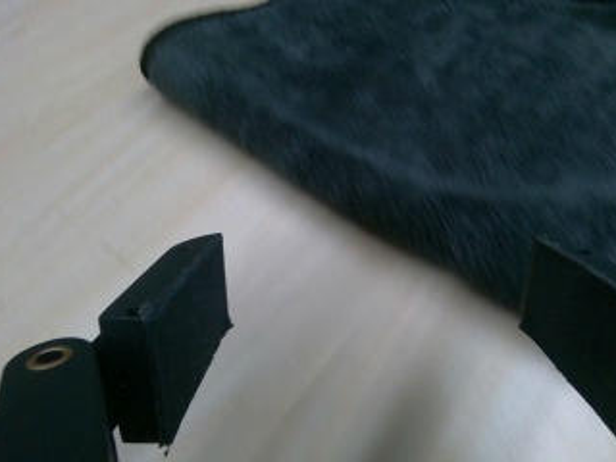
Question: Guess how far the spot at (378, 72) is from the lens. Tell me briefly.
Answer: Estimated at 0.198 m.

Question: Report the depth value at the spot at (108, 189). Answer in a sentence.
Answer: It's about 0.184 m away.

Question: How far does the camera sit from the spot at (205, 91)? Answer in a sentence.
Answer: That's 0.187 m.

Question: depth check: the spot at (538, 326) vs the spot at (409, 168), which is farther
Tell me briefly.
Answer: The spot at (409, 168).

